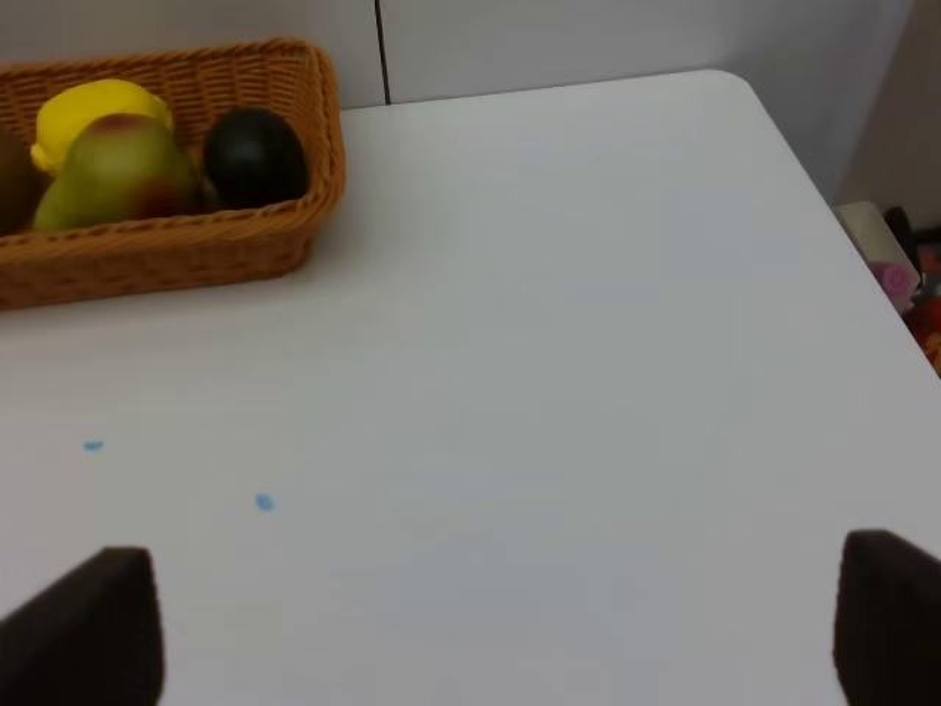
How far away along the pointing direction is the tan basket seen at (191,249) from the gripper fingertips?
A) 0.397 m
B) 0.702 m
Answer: A) 0.397 m
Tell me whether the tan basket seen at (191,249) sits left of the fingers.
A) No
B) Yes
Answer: B) Yes
